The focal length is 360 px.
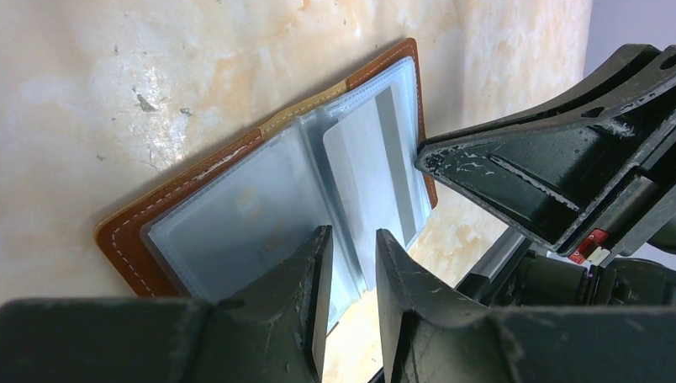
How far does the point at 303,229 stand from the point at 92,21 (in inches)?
3.66

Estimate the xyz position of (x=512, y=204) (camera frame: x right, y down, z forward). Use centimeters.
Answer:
(8.8, 0.6, 17.9)

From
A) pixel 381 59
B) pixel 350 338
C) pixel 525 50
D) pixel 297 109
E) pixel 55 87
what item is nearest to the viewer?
pixel 55 87

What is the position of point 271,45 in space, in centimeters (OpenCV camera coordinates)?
(-2.3, -5.1, 12.7)

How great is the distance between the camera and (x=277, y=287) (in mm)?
85

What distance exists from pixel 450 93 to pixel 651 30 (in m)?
0.461

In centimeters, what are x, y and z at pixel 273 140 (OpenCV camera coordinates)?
(-2.3, -1.8, 13.0)

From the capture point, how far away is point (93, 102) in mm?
92

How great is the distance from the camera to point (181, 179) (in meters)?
0.110

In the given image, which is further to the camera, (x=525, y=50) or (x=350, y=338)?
(x=525, y=50)

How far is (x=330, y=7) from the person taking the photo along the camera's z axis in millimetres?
143

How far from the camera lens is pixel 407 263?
102 millimetres

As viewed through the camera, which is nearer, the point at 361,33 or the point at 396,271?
the point at 396,271

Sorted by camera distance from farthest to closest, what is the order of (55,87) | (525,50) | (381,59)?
1. (525,50)
2. (381,59)
3. (55,87)

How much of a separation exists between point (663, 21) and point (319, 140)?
1.911 feet

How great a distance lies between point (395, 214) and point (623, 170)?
103 mm

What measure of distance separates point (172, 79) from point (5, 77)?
3.6 cm

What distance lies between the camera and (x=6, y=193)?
8.4 cm

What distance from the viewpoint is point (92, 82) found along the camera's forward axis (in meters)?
0.091

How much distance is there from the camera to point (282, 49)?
0.426 ft

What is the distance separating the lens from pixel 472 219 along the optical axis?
0.959 ft
